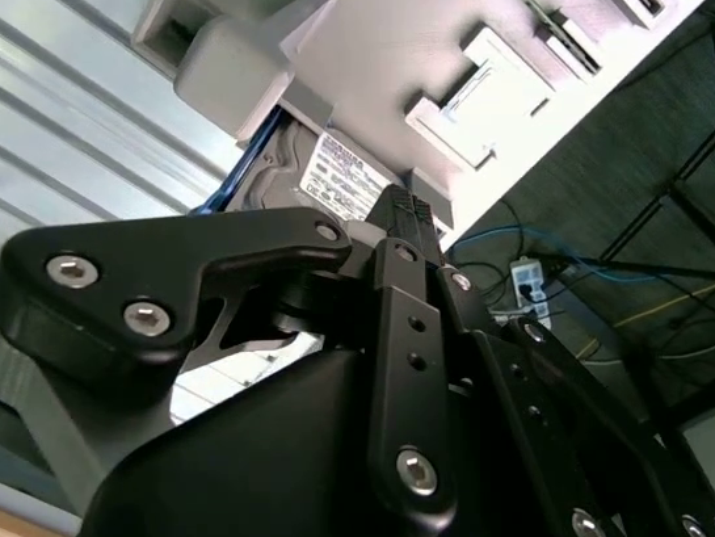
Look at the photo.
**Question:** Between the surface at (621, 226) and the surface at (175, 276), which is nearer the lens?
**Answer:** the surface at (175, 276)

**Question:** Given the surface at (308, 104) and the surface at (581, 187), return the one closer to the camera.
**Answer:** the surface at (308, 104)

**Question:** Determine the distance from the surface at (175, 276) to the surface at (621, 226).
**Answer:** 130.1 cm

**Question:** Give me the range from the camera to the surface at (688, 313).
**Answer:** 130.6 cm

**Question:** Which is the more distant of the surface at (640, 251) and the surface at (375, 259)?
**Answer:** the surface at (640, 251)

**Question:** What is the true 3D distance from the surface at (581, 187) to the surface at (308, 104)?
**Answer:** 103.6 cm

